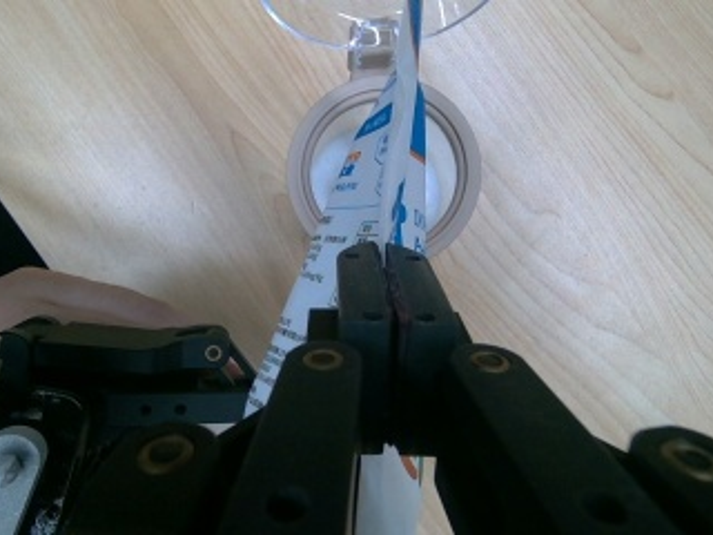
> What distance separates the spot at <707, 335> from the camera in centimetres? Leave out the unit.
29.6
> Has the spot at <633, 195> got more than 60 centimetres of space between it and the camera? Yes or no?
no
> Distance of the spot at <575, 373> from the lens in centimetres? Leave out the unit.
29.4
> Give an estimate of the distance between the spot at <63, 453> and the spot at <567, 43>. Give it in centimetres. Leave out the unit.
31.8
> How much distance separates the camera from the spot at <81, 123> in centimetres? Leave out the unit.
28.4
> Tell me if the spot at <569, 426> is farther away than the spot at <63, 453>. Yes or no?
no
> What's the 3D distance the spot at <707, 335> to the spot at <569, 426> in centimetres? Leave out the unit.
29.8
